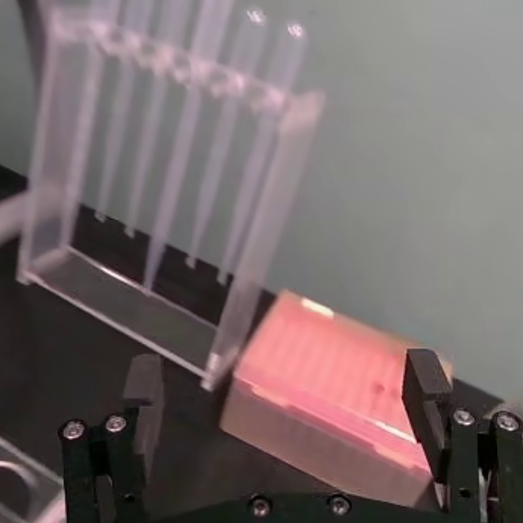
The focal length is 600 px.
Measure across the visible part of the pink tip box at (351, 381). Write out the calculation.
True size ≈ 9.4 cm
Edges: (312, 475), (373, 329)
Apparent size = sqrt((373 - 312)^2 + (475 - 329)^2) = 158 px
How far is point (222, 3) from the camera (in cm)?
31.0
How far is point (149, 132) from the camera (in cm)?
35.6
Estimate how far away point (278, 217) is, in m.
0.35
